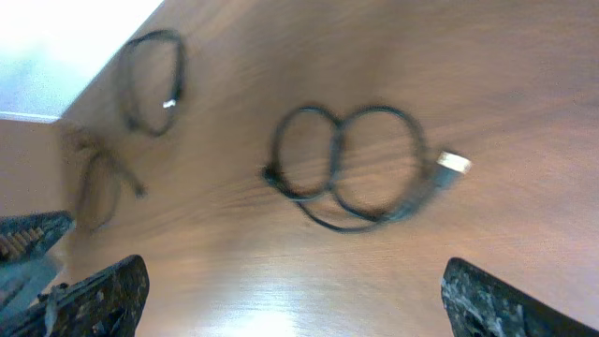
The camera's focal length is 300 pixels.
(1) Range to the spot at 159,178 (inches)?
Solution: Maybe 22.3 inches.
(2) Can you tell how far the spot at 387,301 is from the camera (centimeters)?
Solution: Roughly 30.0 centimeters from the viewpoint.
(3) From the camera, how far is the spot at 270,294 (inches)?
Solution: 15.5 inches.
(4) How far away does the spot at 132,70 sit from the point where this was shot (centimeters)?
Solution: I'd say 64.0 centimeters.
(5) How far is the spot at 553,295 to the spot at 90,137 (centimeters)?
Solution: They're about 93.0 centimeters apart.
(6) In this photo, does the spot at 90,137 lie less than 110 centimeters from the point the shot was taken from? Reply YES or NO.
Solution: YES
